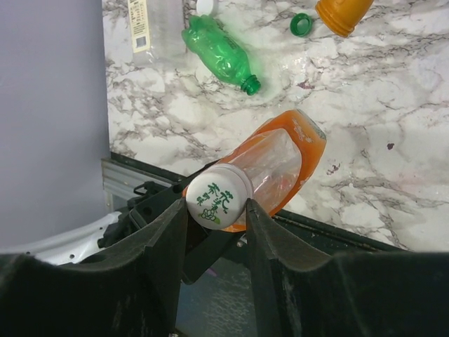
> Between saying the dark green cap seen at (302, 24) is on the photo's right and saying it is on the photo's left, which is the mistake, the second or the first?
the second
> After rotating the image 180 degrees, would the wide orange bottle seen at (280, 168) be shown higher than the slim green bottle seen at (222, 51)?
yes
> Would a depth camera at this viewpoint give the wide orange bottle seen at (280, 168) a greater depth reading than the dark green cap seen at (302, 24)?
no
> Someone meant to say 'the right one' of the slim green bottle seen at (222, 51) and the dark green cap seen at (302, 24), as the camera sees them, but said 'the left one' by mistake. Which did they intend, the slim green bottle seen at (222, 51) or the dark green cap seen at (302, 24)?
the dark green cap
